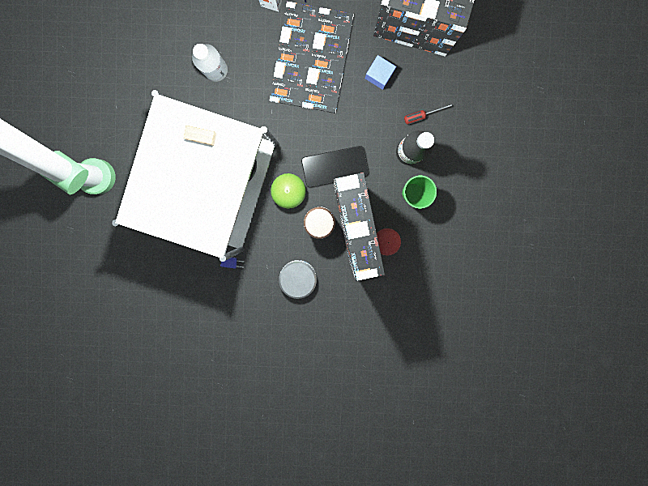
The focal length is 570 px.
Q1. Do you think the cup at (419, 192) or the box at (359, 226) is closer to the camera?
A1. the box

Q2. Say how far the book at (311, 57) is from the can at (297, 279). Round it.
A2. around 0.5 m

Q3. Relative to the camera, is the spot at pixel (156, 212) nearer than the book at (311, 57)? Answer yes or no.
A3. yes

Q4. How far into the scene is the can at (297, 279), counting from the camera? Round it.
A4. around 1.3 m

